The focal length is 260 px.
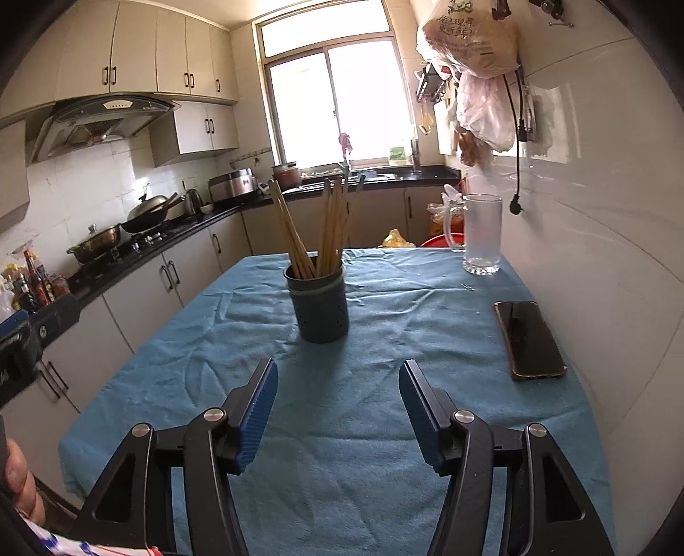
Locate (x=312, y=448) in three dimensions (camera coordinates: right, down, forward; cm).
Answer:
(-2.4, 14.7, 22.3)

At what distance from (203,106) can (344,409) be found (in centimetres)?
219.3

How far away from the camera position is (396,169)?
178.5 cm

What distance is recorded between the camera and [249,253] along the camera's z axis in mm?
1809

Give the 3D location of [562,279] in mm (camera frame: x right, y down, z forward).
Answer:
(472, -35, 401)

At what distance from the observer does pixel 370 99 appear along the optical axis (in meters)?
1.63

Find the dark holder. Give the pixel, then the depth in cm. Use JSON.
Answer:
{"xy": [319, 306], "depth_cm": 33.2}

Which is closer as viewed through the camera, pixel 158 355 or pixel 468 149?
pixel 158 355

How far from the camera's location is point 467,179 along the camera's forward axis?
1.11 meters

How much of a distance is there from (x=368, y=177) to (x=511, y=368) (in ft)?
5.04

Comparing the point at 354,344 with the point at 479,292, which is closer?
the point at 354,344

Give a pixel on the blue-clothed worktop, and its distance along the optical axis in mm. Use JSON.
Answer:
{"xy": [385, 300], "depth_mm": 439}

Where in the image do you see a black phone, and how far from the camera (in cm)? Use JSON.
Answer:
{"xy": [530, 340], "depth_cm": 27.7}

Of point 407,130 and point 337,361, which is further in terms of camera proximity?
point 407,130

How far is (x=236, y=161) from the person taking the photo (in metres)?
2.01

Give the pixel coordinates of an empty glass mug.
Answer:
(481, 233)

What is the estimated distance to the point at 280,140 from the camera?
194.4cm

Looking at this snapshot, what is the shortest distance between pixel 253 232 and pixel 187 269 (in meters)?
0.63

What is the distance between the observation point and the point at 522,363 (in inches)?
9.94

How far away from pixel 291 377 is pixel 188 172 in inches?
85.12

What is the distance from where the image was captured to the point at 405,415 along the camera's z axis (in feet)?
0.80
